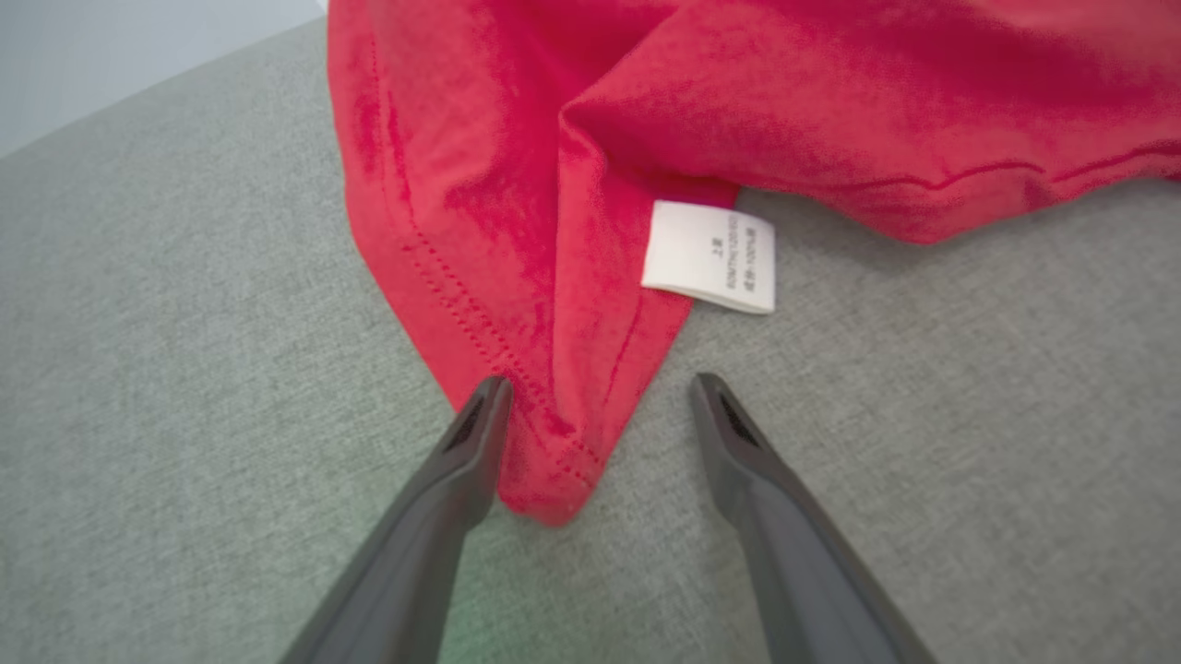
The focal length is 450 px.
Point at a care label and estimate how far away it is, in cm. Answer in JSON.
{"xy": [711, 243], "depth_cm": 10.5}
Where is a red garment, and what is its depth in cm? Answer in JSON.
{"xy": [941, 113], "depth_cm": 8.9}
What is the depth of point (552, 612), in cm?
8.5
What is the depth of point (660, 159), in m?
0.105
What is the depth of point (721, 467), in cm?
7.7
